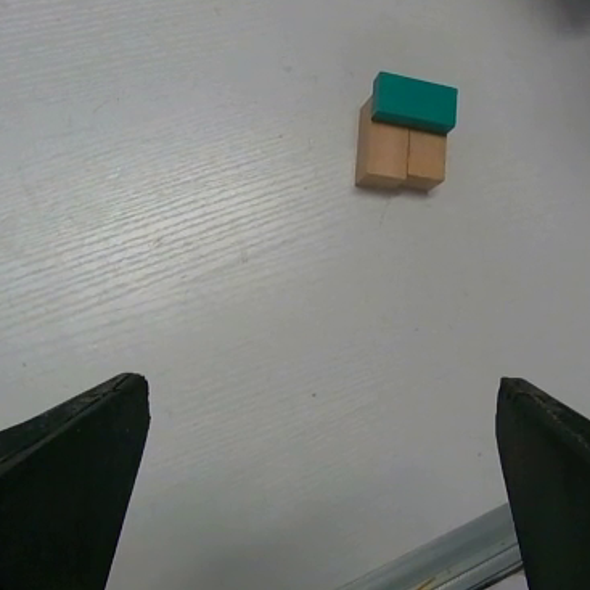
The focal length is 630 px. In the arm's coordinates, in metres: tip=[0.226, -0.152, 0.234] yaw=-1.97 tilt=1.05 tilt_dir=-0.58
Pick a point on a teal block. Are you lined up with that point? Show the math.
Teal block: at (412, 103)
Spot straight below the gripper: (216, 401)
Gap right in the image ~ 0.103 m
Gap up in the image ~ 0.174 m
Image right, in the arm's axes = (cos(yaw), sin(yaw)) = (cos(-1.97), sin(-1.97)) = (-0.389, -0.921)
Image up, in the arm's axes = (-sin(yaw), cos(yaw)) = (0.921, -0.389)
Move = gap right * image right + gap up * image up = 0.103 * (-0.389, -0.921) + 0.174 * (0.921, -0.389) = (0.120, -0.163) m
Target = tip + move = (0.226, -0.152) + (0.120, -0.163) = (0.346, -0.315) m
Length of the move = sqrt(0.120**2 + (-0.163)**2) = 0.202 m
Lined up (within 0.02 m)? 0.202 >= 0.02, so no
